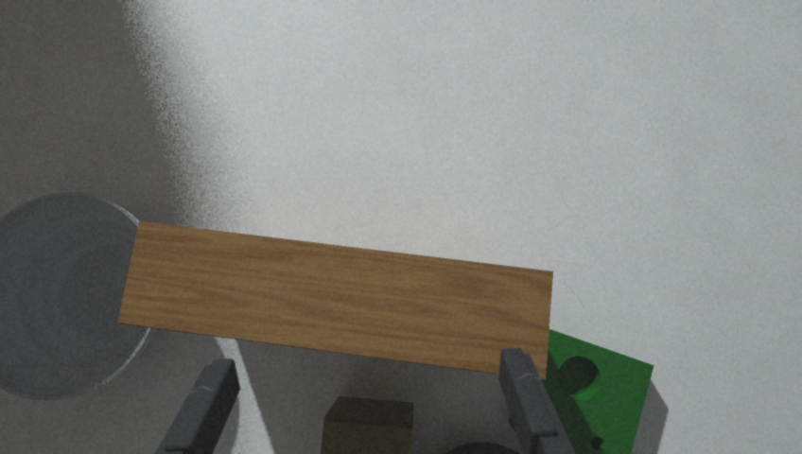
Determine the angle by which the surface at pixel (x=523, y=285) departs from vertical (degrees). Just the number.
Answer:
90
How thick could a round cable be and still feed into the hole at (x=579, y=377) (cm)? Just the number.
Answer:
2.4
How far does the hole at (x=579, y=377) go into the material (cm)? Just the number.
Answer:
1.1
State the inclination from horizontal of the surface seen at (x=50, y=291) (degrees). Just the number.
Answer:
42
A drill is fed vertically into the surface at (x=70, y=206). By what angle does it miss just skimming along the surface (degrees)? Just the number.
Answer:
26
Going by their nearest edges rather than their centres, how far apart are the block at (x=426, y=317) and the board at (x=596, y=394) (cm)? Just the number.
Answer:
2.0
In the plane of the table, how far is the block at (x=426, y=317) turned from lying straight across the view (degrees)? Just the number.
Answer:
7
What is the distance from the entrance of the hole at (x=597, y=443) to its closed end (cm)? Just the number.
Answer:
0.7
